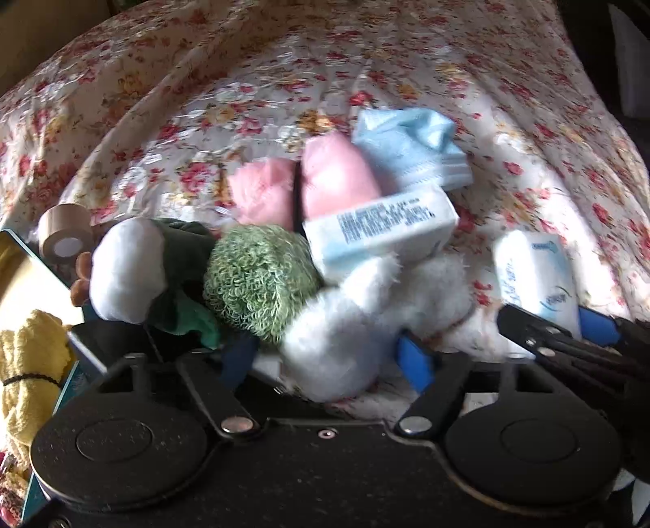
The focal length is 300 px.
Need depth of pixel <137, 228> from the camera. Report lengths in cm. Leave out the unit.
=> 12.6
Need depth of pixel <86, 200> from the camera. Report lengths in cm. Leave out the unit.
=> 19.3
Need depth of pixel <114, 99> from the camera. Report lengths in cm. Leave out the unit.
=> 21.4
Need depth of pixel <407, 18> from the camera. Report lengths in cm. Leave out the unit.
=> 38.2
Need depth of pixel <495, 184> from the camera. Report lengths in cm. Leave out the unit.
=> 20.1
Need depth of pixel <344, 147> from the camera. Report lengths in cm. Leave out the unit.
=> 15.1
